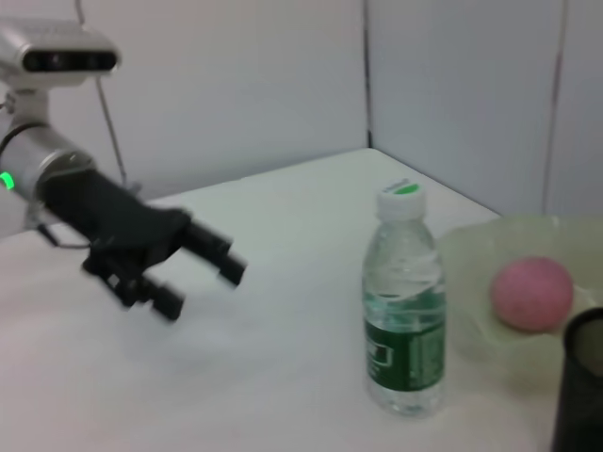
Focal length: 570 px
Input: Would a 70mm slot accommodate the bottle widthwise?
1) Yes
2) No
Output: 1)
